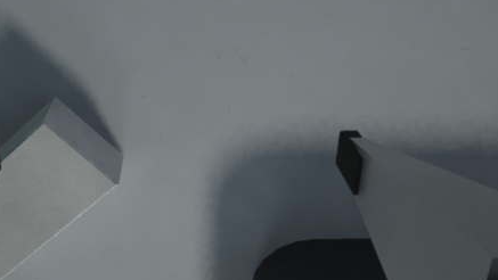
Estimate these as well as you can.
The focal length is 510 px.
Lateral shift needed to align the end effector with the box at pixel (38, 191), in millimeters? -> From here, 53 mm to the left.
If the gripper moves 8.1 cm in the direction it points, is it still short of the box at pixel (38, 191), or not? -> no
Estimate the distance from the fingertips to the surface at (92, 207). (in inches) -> Estimated at 3.8 in.
